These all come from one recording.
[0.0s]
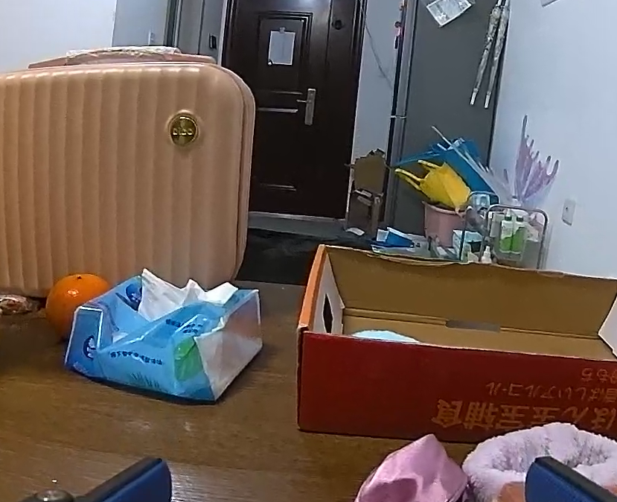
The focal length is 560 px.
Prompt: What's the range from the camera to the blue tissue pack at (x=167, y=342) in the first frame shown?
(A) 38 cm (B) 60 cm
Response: A

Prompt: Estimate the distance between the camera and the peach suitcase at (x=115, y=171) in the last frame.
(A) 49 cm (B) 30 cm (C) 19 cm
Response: A

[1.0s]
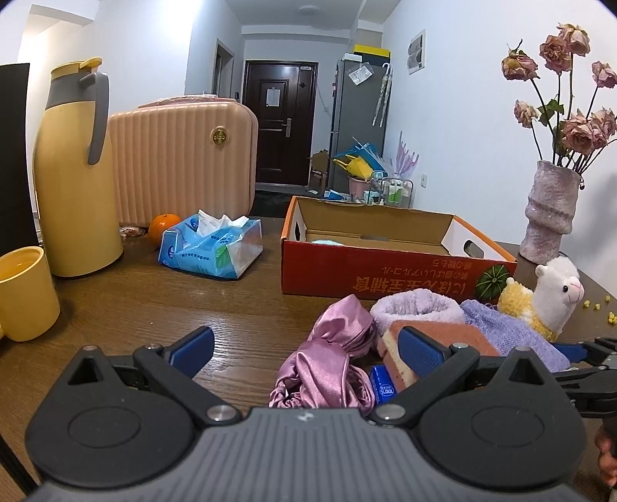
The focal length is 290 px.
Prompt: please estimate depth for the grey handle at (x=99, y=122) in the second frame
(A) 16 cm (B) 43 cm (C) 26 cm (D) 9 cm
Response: C

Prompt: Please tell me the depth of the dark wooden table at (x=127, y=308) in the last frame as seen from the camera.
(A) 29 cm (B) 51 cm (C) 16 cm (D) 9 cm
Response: A

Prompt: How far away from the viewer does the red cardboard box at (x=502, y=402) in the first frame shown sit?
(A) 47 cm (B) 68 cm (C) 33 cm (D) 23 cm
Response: C

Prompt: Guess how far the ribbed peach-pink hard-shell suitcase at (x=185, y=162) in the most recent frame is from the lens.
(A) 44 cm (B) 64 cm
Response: A

